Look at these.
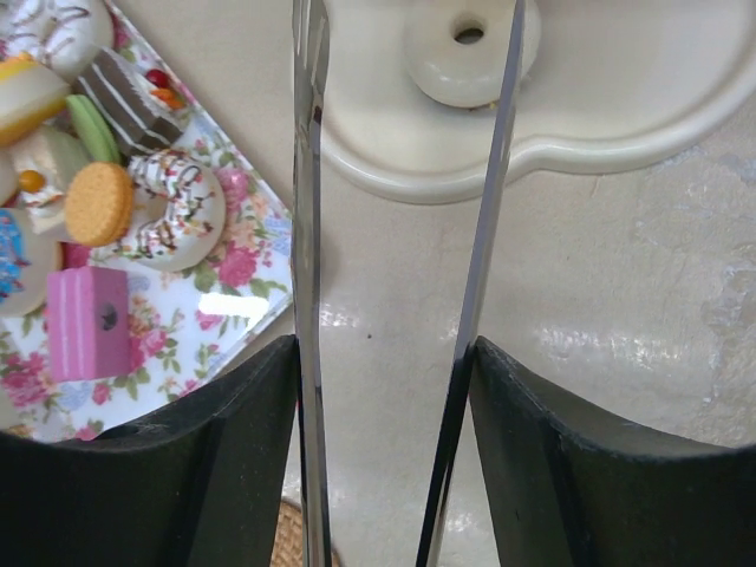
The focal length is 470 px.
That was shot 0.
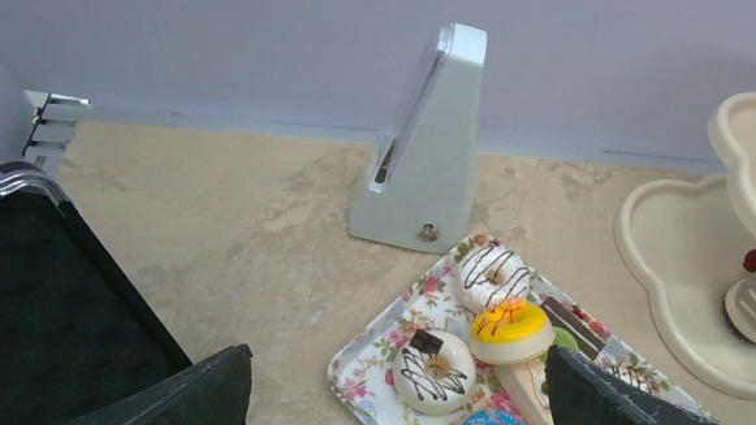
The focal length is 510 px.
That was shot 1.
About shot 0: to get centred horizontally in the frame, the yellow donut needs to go right.
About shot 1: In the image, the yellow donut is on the right.
